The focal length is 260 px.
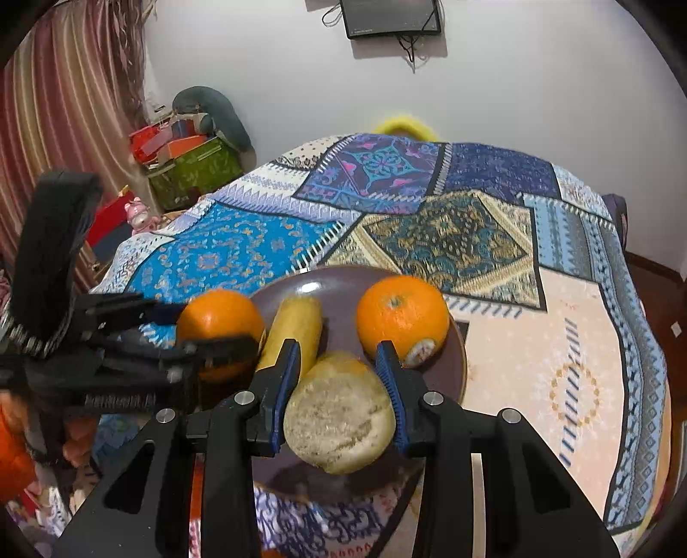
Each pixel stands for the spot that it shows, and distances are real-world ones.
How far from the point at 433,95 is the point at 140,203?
1.241 meters

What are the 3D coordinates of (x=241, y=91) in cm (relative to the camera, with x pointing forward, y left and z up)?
(113.6, 52.2, 108.7)

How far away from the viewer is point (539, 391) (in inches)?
5.46

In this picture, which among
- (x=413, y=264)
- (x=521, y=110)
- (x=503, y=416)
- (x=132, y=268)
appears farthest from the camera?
(x=521, y=110)

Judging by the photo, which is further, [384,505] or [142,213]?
[142,213]

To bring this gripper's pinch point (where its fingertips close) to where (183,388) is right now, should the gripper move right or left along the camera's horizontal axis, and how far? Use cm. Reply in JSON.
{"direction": "left", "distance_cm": 6.7}

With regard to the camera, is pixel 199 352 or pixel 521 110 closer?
pixel 199 352

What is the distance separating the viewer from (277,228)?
360 millimetres

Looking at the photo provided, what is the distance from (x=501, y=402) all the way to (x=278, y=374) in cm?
15.4

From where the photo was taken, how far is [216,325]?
0.159 m

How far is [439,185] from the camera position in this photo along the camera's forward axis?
365 millimetres

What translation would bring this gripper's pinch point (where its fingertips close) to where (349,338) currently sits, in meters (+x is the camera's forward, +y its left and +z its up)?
(0.071, -0.010, -0.004)

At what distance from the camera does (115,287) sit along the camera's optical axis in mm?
288

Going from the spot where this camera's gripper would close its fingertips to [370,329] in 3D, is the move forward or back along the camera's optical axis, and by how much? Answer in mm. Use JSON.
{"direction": "forward", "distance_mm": 35}

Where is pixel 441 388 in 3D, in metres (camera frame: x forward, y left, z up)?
(0.149, -0.067, -0.065)

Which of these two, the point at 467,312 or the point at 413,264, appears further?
the point at 413,264

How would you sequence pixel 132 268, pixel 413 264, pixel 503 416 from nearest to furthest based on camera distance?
pixel 503 416 < pixel 413 264 < pixel 132 268

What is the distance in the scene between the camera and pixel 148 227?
2.518ft

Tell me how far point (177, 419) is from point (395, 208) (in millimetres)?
350

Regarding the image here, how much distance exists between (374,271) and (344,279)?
2.7cm

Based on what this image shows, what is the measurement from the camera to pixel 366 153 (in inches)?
17.64

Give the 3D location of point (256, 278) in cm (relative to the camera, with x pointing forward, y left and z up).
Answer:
(26.6, 8.0, 0.6)

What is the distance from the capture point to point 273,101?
113.8 cm

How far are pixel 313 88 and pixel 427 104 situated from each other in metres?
0.545

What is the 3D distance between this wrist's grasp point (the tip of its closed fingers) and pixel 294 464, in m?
0.080

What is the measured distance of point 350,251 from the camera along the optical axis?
0.999ft

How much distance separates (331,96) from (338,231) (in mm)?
1092
